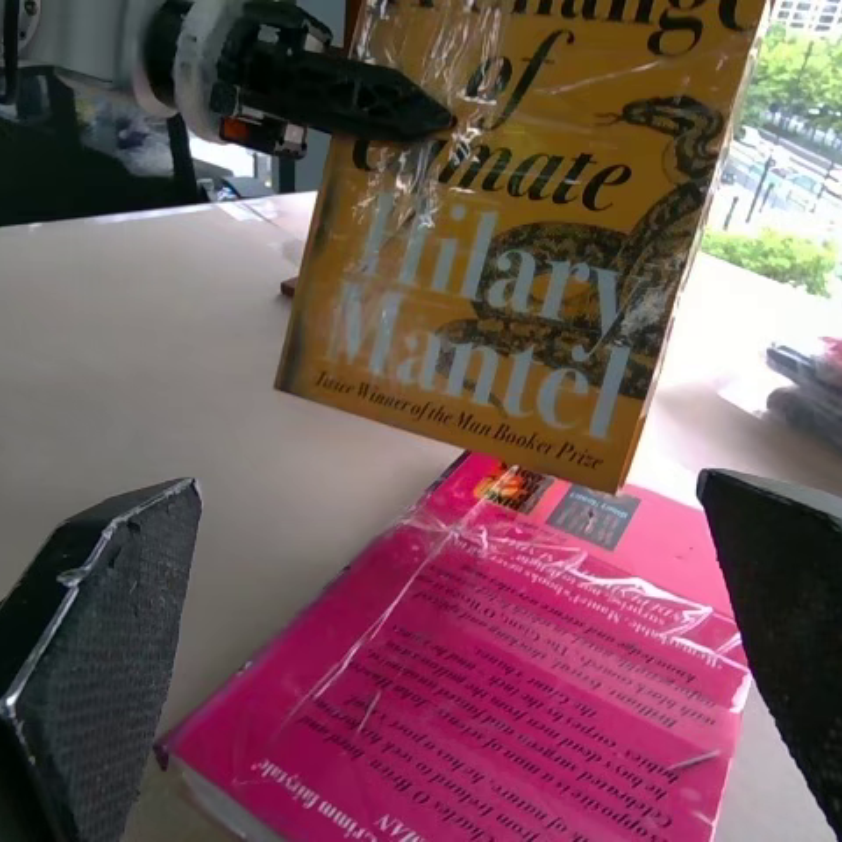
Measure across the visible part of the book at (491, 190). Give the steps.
Physical size ≈ 14.7 cm
Edges: (332, 144), (694, 249)
Size in pixels = sqrt((694 - 332)^2 + (249 - 144)^2) = 377 px
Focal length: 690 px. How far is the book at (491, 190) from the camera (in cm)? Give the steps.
Depth = focal length * physical size / size in pixels = 690 * 14.7 / 377 = 26.9 cm
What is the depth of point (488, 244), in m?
0.27
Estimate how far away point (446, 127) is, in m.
0.27
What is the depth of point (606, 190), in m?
0.25
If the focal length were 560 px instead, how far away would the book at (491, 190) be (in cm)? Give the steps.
Depth = focal length * physical size / size in pixels = 560 * 14.7 / 377 = 21.8 cm
